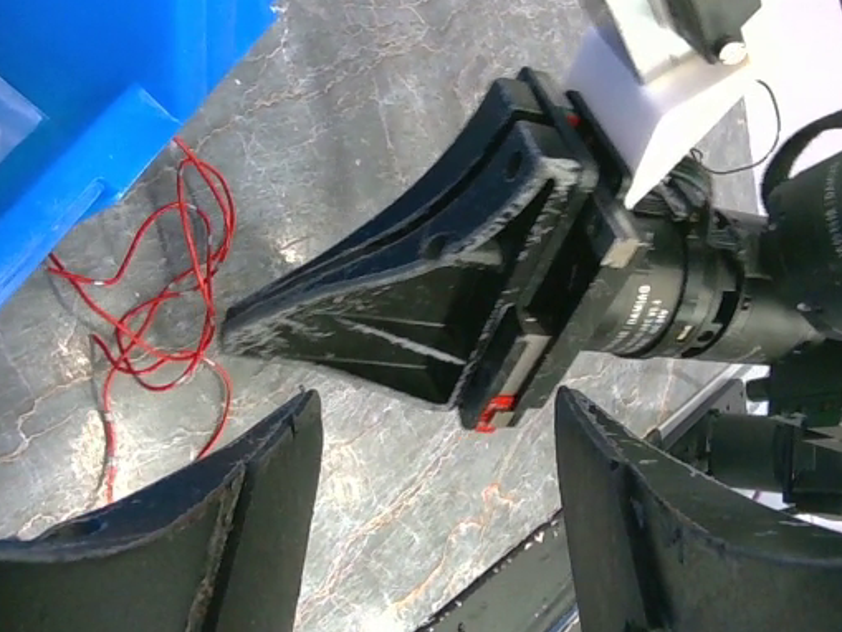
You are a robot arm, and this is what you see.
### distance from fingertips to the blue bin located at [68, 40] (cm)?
approx 12.9 centimetres

